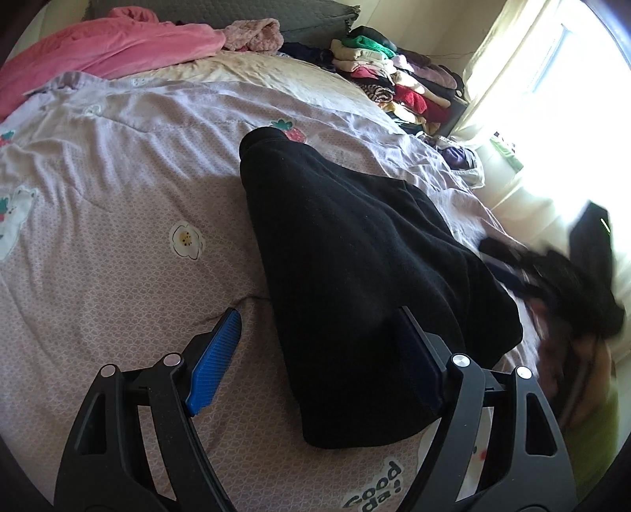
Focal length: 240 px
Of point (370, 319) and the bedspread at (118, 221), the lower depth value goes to point (370, 319).
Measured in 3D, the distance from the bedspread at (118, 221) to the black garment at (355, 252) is 17.9 centimeters.
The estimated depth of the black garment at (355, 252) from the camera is 13.4 centimeters.
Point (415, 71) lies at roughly 125.5 centimeters from the camera.
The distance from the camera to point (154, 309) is 12.3 centimeters.
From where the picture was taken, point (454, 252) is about 16.7 centimeters away.
